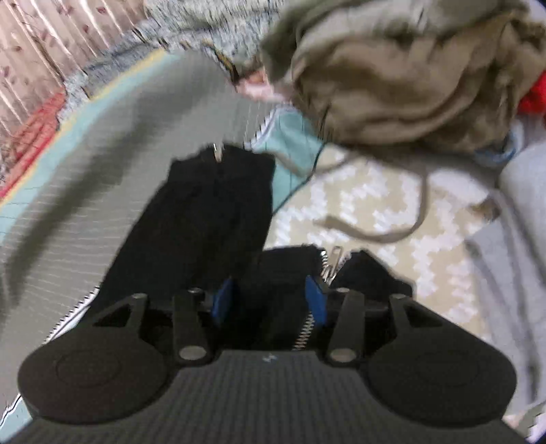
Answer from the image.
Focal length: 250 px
**How far is the surface at [75, 217] to the point at pixel [212, 205]?**
~24.8 cm

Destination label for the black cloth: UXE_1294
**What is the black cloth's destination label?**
UXE_1294

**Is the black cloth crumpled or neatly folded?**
The black cloth is crumpled.

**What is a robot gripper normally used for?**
It is used for grasping and moving objects.

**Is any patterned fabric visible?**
Yes, there is some.

